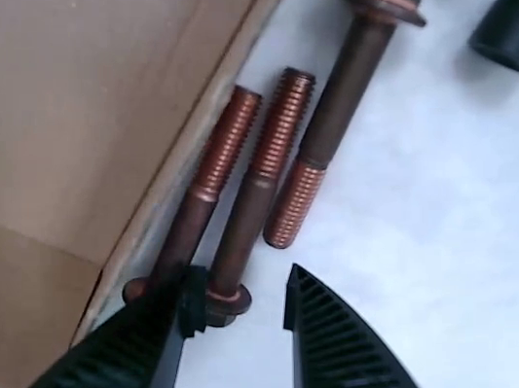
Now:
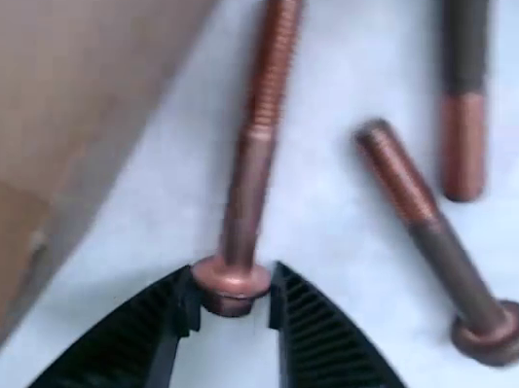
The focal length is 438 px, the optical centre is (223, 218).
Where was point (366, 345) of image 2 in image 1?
on the gripper
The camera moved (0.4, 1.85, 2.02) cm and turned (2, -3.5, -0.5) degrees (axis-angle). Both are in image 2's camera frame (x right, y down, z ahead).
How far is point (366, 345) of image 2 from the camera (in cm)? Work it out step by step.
In image 1: it moves with the camera, so can't triangulate
Depth ~ 9.6 cm
